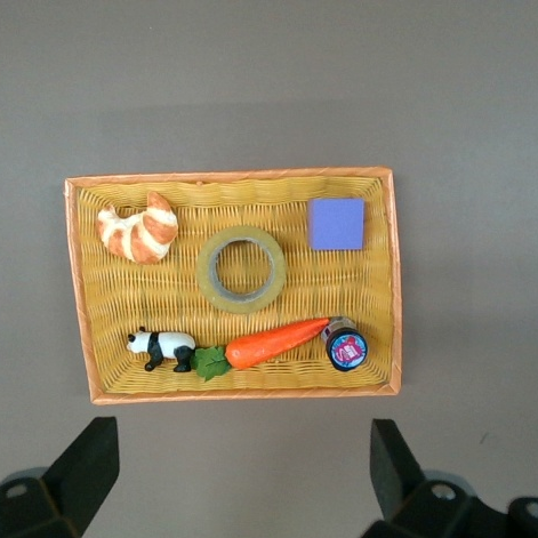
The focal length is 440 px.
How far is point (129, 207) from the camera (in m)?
0.585
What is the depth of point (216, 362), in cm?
58.1
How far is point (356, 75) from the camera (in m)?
0.574
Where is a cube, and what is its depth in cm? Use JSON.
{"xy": [335, 217], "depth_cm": 52.9}
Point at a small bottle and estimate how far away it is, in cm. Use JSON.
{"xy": [343, 339], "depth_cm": 52.6}
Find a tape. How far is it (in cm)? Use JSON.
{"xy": [239, 303], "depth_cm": 55.8}
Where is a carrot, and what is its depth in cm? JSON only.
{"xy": [254, 348], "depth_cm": 58.1}
